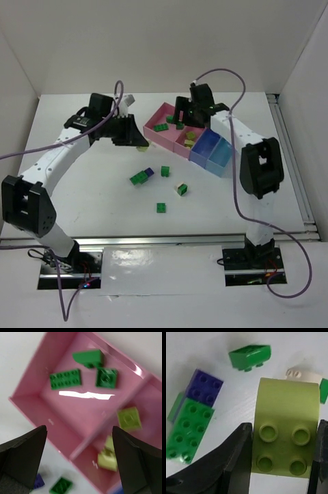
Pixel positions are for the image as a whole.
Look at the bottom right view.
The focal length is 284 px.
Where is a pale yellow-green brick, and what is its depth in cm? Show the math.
Position in the image: (286, 404)
Edge pixels: (281, 475), (290, 380)
Size in pixels = √((290 - 281)² + (475 - 380)²) = 95 px
Real size ≈ 4.9 cm
Distance from the camera = focal length · real size / size in pixels = 284 · 4.9 / 95 = 14.6 cm
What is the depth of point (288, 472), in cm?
14.4
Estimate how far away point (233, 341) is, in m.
0.336
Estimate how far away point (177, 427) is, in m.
0.278
